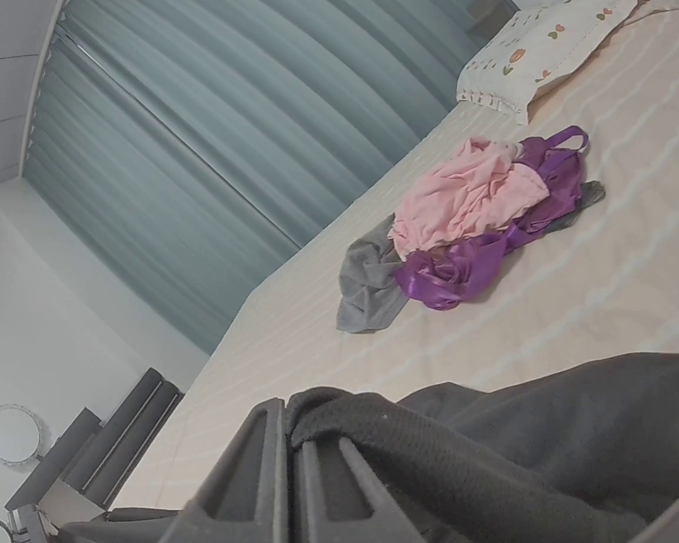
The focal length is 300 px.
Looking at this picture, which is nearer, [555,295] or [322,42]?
[555,295]

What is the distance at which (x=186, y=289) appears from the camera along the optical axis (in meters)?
2.351

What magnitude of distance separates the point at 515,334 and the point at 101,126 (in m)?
2.563

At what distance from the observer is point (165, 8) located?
3.924 ft

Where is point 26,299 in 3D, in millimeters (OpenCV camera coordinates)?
(-2804, 329, 1876)

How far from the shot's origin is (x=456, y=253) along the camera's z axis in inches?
16.13

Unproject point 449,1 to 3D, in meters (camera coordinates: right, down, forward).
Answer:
(0.593, -1.264, 1.131)

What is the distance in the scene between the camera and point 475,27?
115.2 cm

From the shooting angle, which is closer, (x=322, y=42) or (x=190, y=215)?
(x=322, y=42)

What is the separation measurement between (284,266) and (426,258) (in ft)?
4.121

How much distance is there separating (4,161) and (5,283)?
3.854ft

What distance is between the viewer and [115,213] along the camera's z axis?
6.678 ft

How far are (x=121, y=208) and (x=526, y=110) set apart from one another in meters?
2.580

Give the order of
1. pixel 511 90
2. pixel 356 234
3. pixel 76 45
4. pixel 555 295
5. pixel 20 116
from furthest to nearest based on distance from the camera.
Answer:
1. pixel 20 116
2. pixel 76 45
3. pixel 356 234
4. pixel 511 90
5. pixel 555 295

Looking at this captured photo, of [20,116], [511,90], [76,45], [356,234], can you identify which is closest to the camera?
[511,90]

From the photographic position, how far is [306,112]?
1503mm

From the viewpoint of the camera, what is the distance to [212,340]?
2.648m

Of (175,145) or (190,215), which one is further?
(190,215)

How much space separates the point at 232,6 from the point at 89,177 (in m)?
1.768

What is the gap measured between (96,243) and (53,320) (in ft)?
2.770

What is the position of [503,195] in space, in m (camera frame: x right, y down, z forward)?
(0.227, -0.098, 0.393)

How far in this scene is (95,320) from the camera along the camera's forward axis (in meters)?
2.110

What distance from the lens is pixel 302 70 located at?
4.549ft
